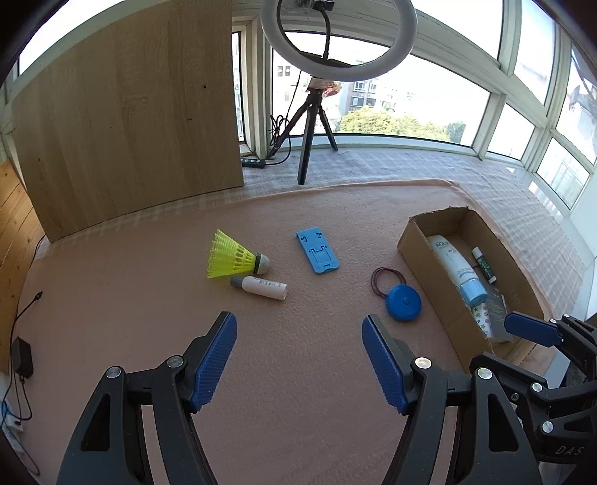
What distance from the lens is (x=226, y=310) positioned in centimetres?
26.9

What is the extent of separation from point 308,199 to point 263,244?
0.13m

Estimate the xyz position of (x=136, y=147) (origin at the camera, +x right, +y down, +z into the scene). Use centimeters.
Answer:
(-29.7, -19.6, 30.7)

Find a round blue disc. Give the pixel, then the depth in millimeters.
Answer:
(404, 307), 265 millimeters

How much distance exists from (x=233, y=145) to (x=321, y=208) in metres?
0.20

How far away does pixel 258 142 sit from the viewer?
1.545 feet

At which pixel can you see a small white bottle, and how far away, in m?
[261,287], 0.273 m

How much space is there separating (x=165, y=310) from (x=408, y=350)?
28.7cm

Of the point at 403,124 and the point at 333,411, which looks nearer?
the point at 333,411

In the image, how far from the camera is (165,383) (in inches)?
2.33

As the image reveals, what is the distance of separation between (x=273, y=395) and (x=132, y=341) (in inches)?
7.69

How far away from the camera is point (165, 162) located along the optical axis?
34.6 cm

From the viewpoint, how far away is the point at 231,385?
21.1cm

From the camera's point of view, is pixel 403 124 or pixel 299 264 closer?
pixel 299 264

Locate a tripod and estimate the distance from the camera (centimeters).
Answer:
[310, 125], 39.9 centimeters

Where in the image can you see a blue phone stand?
(317,251)

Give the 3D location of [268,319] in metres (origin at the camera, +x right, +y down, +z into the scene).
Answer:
(-0.037, 0.077, 0.265)

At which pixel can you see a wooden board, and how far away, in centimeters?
(127,123), 27.1 centimeters

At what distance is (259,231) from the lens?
1.155 feet

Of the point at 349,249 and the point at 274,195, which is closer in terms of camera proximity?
the point at 349,249

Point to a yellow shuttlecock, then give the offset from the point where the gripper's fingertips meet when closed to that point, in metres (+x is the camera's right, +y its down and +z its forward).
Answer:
(233, 260), offset (-0.080, -0.028, 0.140)

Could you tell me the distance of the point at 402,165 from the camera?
0.53 m

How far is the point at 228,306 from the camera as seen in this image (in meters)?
0.27
